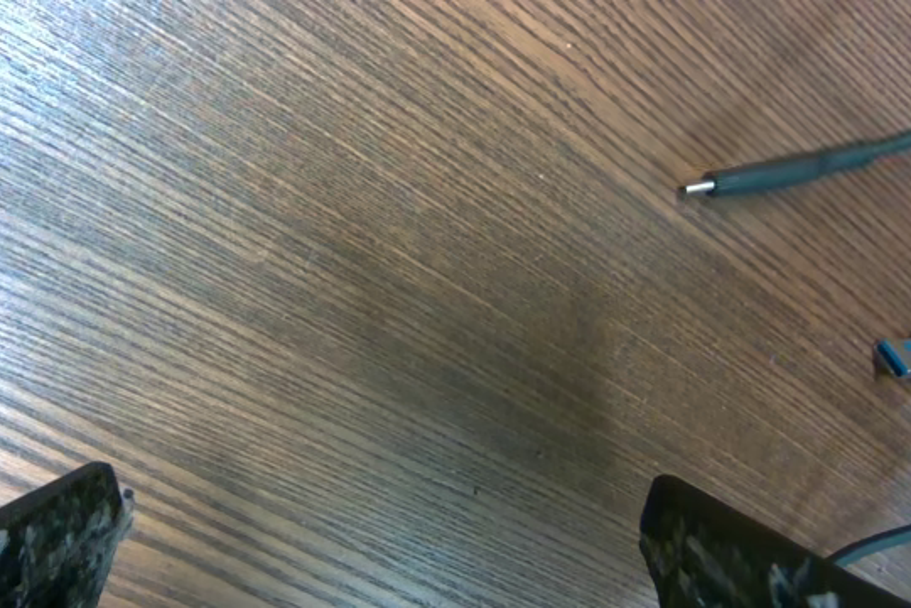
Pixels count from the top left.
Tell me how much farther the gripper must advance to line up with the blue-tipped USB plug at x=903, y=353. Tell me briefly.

Around 0.079 m forward.

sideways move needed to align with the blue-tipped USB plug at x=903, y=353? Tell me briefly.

0.166 m right, approximately.

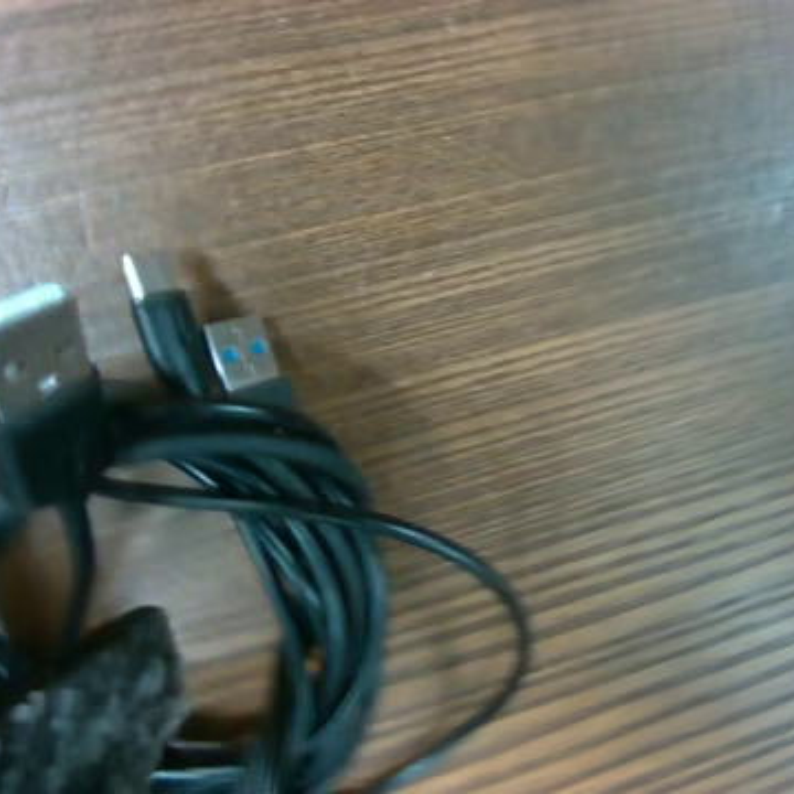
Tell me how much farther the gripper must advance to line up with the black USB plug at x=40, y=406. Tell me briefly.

Around 0.023 m forward.

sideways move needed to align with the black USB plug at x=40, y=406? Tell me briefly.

0.068 m left, approximately.

